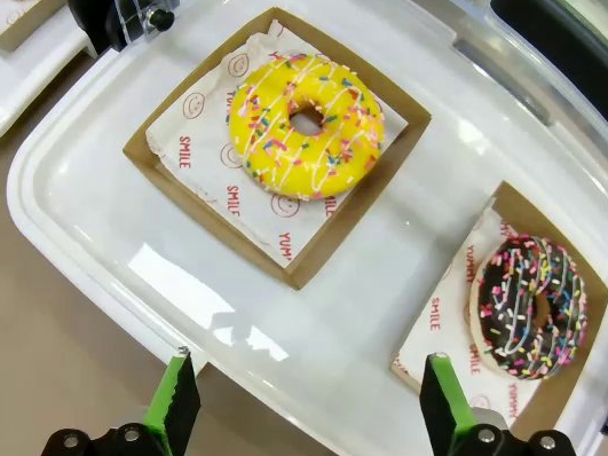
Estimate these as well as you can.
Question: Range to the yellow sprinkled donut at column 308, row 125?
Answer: The depth of the yellow sprinkled donut at column 308, row 125 is 0.26m.

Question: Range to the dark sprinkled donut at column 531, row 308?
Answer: The depth of the dark sprinkled donut at column 531, row 308 is 0.23m.

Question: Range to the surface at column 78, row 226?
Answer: The depth of the surface at column 78, row 226 is 0.23m.

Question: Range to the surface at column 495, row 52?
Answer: The depth of the surface at column 495, row 52 is 0.31m.

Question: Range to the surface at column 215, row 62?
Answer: The depth of the surface at column 215, row 62 is 0.25m.

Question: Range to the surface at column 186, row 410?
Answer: The depth of the surface at column 186, row 410 is 0.12m.

